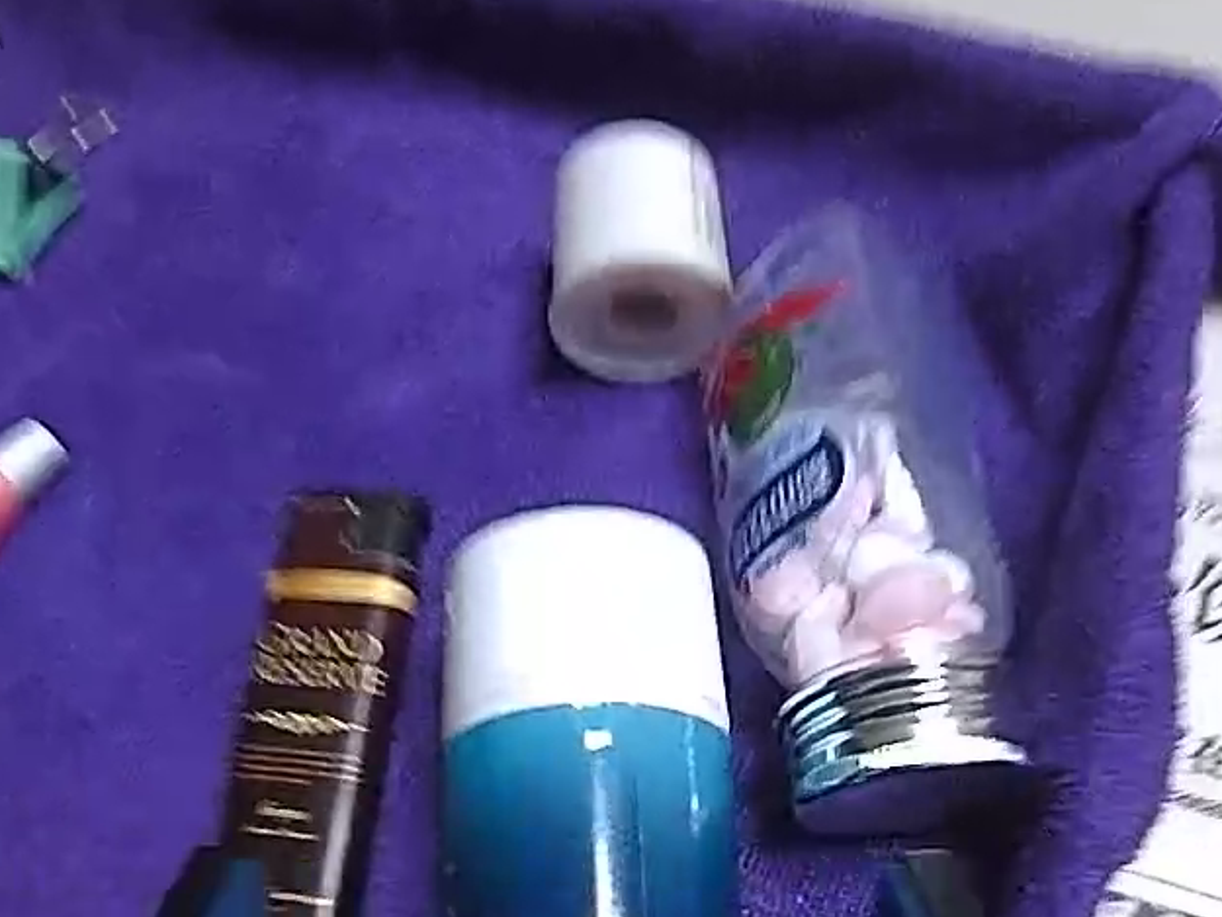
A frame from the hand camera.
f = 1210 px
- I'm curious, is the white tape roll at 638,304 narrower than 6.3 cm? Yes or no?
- Yes
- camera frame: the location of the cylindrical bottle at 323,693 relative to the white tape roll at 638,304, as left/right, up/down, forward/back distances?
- Left by 5 cm, down by 6 cm and back by 2 cm
